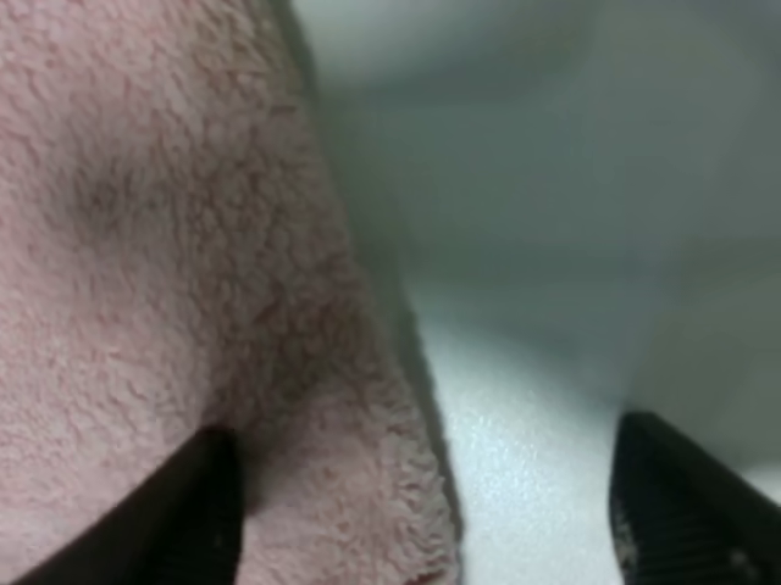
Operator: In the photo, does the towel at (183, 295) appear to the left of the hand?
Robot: yes
